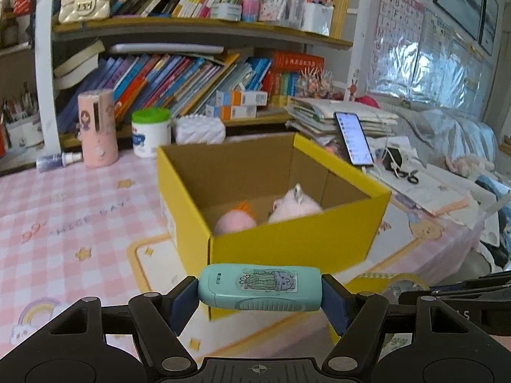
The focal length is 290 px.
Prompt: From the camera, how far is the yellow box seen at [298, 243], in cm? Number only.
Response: 28.6

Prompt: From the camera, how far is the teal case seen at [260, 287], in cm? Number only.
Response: 13.1

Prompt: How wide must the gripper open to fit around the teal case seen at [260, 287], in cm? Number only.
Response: 2.3

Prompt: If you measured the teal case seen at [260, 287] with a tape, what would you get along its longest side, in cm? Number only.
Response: 5.9

